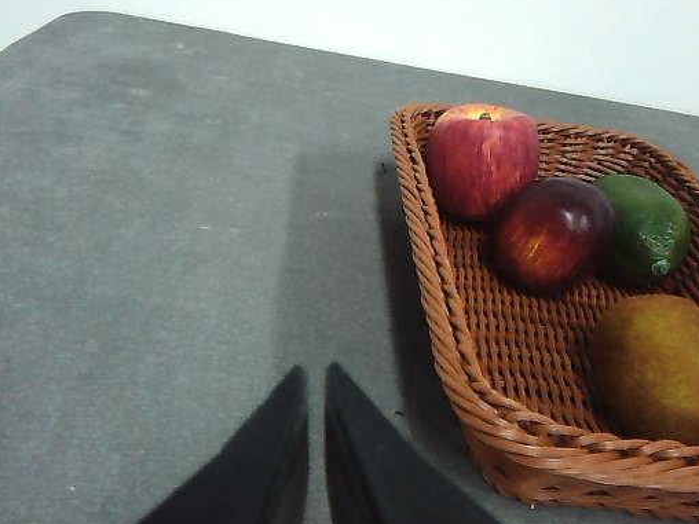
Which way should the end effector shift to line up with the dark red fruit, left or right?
right
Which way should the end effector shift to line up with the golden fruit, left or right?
right
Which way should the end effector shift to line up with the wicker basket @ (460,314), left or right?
right
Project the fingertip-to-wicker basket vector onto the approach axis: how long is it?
about 4.2 inches
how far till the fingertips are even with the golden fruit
about 4.2 inches
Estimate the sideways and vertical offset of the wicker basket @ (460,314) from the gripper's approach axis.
right 2.1 inches, then down 1.6 inches
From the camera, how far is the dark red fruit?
about 12.6 inches
